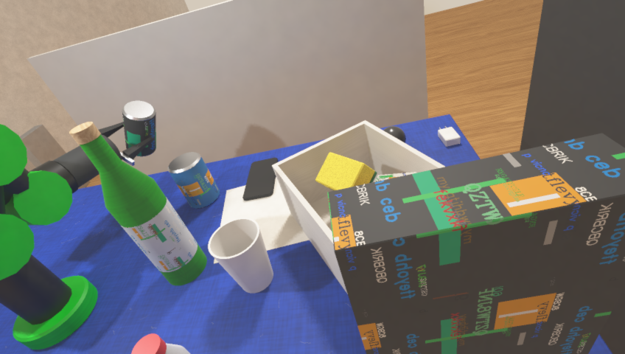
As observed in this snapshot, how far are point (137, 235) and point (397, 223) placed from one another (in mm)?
436

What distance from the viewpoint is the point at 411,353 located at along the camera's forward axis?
293mm

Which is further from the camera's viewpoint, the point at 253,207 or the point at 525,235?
the point at 253,207

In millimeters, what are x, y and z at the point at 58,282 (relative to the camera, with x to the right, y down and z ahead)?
(-431, 178, 559)

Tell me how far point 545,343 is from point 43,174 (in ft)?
2.429

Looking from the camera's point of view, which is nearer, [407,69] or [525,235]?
[525,235]

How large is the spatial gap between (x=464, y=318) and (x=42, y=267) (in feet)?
2.062

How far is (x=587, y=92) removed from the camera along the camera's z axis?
0.582 meters

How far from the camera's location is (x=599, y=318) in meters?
0.269

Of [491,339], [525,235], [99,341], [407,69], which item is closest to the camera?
[525,235]

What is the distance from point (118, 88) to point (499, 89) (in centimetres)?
256.0

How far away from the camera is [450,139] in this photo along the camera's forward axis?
692 millimetres

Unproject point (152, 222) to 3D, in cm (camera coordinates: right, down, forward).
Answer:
(-24.2, 6.8, 49.7)

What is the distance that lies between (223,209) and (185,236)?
0.555ft

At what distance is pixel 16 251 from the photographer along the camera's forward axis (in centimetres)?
48.4

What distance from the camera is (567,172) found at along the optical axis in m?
0.212

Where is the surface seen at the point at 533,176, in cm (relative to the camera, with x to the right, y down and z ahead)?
(14.5, 0.0, 21.6)

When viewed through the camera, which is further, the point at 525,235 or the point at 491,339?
the point at 491,339

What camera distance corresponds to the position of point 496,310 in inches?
10.10

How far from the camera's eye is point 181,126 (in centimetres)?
114.0

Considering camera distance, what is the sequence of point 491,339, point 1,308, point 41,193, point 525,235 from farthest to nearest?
1. point 1,308
2. point 41,193
3. point 491,339
4. point 525,235

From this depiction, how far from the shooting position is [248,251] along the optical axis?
1.525 feet

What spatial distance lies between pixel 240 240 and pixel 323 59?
2.169ft
